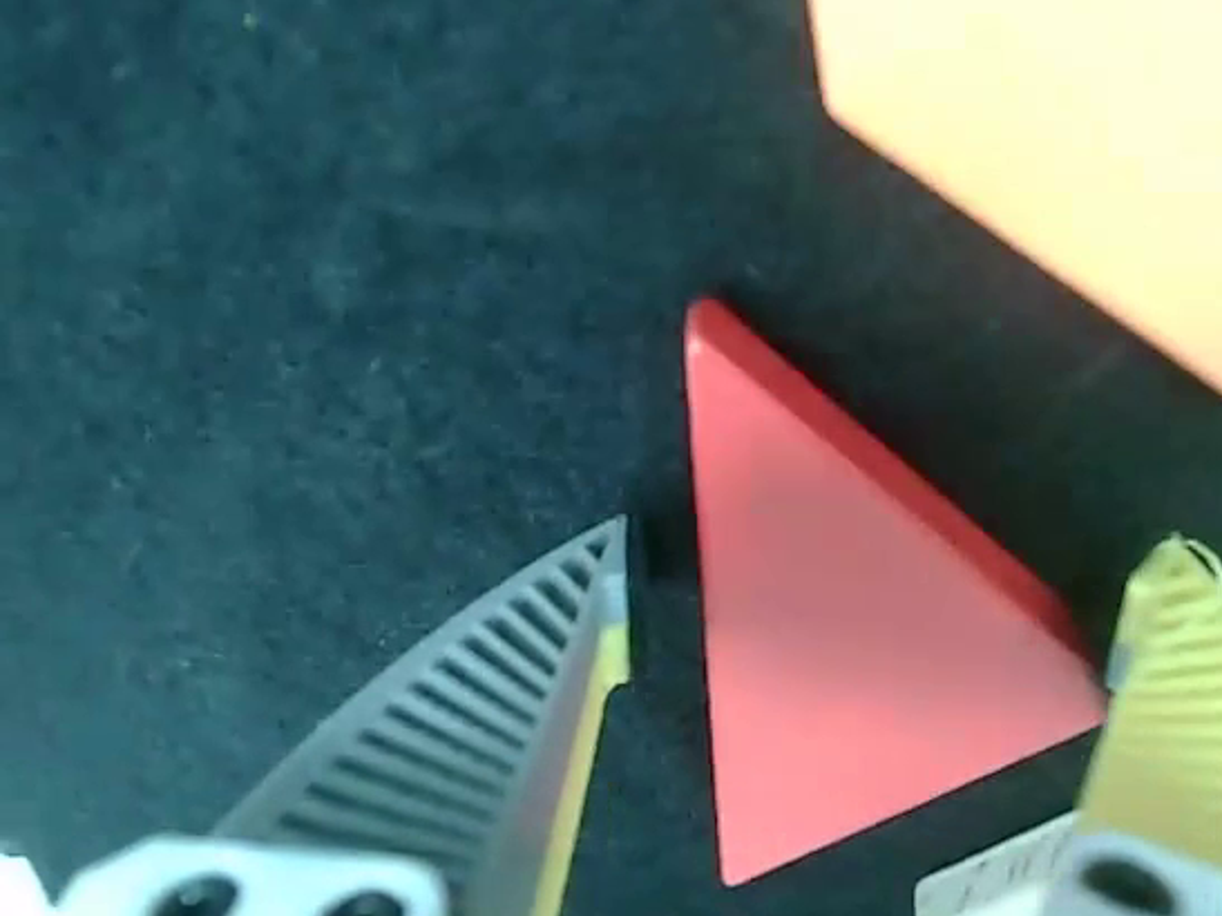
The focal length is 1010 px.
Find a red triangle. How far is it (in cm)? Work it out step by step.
Location: (890, 662)
Endpoints: (703, 594), (1027, 571)
Apparent span = √((1027 − 703)² + (594 − 571)²) = 325 px
True span ≈ 3.4 cm
Distance from the camera = focal length × true span / apparent span = 1010 × 3.4 / 325 = 10.6 cm
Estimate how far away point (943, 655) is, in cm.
10.9
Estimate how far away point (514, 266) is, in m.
0.10
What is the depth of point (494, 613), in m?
0.10
